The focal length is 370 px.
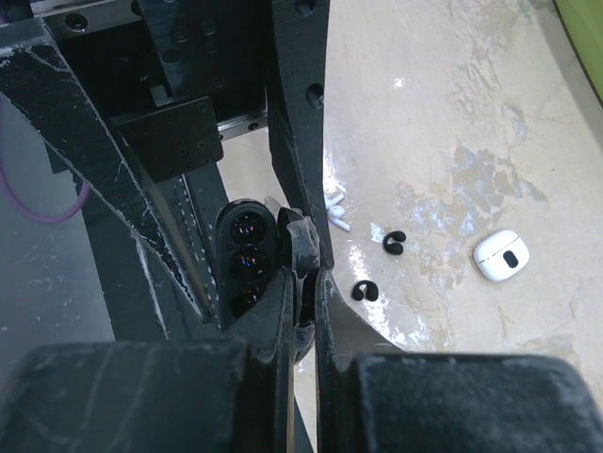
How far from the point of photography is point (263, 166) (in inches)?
16.11

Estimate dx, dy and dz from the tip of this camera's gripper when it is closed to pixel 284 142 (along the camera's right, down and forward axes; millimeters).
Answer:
(-9, -55, 7)

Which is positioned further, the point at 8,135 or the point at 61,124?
the point at 8,135

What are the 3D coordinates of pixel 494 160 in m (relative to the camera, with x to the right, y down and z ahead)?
(0.211, -0.081, 0.420)

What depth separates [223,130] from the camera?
19.0 centimetres

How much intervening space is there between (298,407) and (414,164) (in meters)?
0.29

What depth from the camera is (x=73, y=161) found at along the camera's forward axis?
0.409 ft

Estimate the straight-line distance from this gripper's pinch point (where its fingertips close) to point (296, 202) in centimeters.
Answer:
4.1

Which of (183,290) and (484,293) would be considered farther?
(484,293)

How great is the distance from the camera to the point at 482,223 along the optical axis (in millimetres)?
408

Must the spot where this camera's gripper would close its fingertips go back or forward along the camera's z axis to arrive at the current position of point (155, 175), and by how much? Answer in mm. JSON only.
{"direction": "forward", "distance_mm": 37}

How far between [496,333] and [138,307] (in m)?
0.37

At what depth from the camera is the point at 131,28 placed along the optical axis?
0.13 metres

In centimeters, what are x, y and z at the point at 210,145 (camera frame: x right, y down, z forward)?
(-4.9, -4.3, 18.5)

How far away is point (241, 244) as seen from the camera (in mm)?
145

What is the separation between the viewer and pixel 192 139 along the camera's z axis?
0.17 metres

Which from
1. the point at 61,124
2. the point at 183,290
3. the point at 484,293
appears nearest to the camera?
the point at 61,124

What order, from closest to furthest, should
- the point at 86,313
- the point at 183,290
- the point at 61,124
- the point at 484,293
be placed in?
1. the point at 61,124
2. the point at 183,290
3. the point at 86,313
4. the point at 484,293

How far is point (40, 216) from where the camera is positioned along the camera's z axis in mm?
386

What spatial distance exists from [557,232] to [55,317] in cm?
54.2

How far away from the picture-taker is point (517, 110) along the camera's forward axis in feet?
1.41

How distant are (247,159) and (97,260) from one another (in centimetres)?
18.9

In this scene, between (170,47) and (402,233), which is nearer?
(170,47)

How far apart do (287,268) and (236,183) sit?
28.3 centimetres

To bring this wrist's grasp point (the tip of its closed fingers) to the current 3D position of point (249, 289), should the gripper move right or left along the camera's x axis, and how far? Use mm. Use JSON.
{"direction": "left", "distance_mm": 22}

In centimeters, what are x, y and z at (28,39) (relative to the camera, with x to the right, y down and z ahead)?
(-7.6, -5.2, 10.0)

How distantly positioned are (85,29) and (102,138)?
3.6 centimetres
